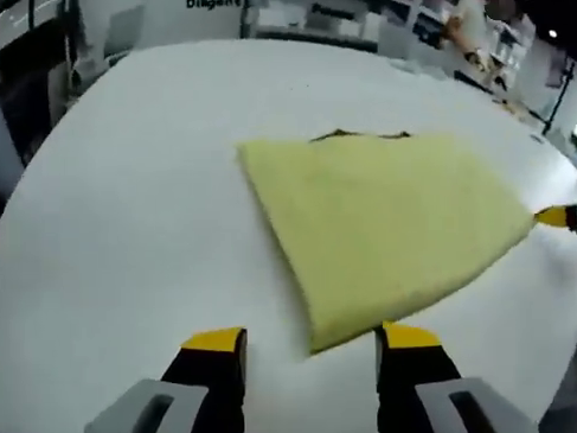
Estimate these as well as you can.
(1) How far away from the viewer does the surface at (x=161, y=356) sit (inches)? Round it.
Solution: About 5 inches.
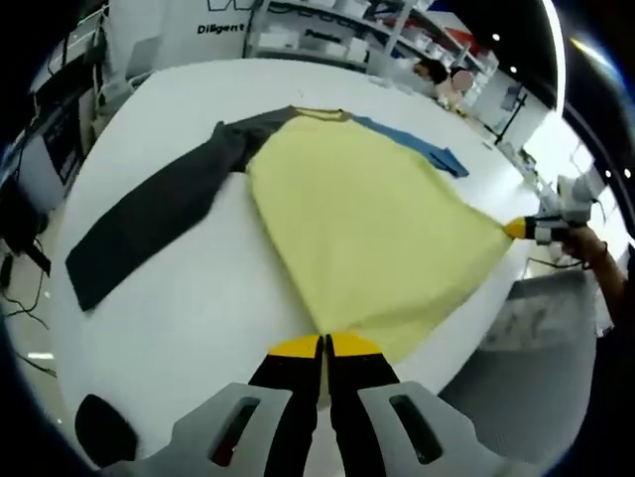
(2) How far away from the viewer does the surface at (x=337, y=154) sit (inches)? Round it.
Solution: About 11 inches.
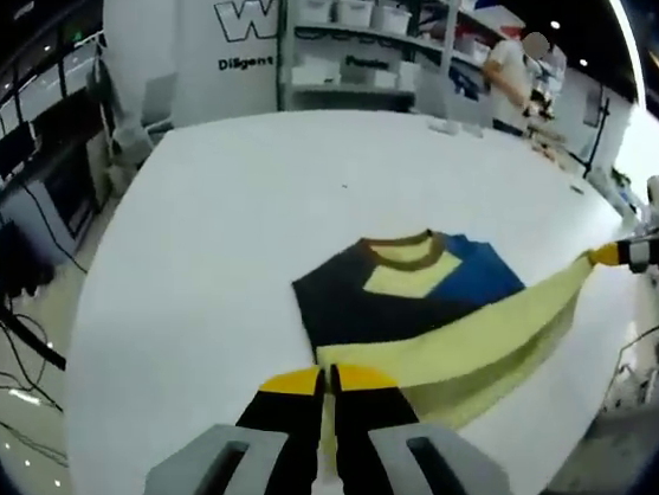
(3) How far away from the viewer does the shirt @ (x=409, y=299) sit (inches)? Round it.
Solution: About 11 inches.
